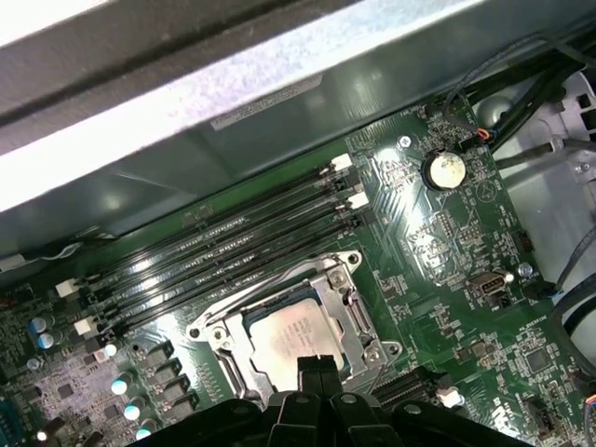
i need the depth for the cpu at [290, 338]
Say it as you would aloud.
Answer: nineteen centimetres
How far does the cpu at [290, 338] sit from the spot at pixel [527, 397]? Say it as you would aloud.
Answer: fourteen centimetres
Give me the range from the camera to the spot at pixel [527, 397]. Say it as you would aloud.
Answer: twenty-one centimetres
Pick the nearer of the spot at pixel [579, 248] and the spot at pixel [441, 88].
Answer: the spot at pixel [579, 248]
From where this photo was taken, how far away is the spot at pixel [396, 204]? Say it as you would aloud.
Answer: twenty centimetres
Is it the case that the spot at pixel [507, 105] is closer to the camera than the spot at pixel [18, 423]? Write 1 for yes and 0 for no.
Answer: 0
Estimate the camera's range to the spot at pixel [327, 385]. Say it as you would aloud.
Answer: thirteen centimetres
